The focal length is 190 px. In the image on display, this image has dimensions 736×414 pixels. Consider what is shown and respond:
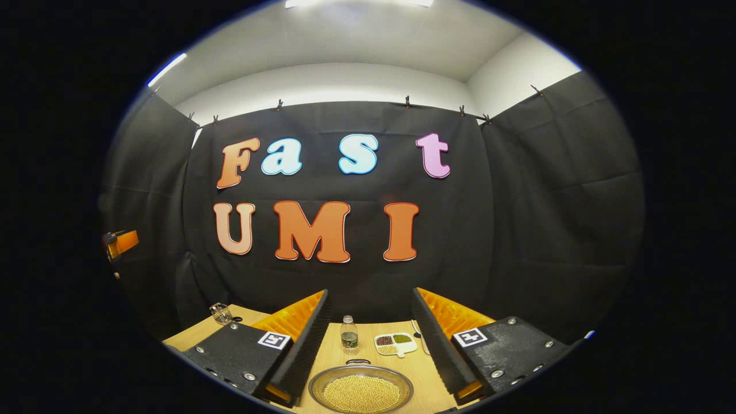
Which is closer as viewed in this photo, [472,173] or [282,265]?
[282,265]

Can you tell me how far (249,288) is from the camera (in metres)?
0.73

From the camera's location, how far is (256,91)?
0.99 m

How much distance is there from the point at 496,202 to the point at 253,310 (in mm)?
1508

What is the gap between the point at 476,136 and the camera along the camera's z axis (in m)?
0.90

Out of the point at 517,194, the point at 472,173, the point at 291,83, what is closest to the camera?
the point at 517,194

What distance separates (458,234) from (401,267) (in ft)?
1.12

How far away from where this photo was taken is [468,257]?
2.737 feet

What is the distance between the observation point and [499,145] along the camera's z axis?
81.5cm

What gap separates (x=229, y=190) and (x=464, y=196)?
47.99 inches

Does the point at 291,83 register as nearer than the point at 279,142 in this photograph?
No

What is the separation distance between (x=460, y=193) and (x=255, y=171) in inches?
41.20

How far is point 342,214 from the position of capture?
0.80m

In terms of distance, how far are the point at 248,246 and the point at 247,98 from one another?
1.34m

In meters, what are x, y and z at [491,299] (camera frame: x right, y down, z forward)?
(0.693, 0.568, 0.757)

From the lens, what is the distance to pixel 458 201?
0.86 m

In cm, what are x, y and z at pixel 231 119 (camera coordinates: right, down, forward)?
(-88.3, -67.1, 78.9)

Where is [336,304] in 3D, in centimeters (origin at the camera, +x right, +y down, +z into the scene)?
(-15.8, 51.8, 79.0)

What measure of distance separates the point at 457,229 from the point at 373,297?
56.4 centimetres

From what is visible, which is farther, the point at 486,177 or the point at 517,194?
the point at 486,177

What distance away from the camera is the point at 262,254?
0.75 metres

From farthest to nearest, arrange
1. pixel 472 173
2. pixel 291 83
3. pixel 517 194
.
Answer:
1. pixel 291 83
2. pixel 472 173
3. pixel 517 194

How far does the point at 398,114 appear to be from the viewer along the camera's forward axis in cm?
86.8
